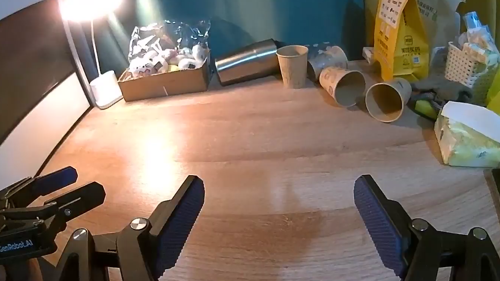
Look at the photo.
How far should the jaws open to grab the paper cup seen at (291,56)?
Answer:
0.057 m.
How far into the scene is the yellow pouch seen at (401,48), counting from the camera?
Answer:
0.410 m.
